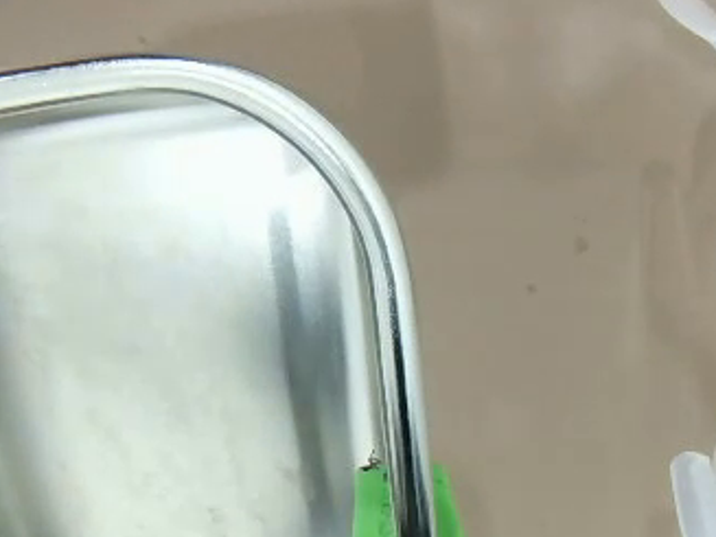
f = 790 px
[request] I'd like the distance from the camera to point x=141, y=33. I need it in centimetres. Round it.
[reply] 31 cm
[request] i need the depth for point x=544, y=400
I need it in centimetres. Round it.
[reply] 32 cm
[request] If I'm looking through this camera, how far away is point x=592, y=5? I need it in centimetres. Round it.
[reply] 28 cm
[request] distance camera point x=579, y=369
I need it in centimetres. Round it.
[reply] 32 cm
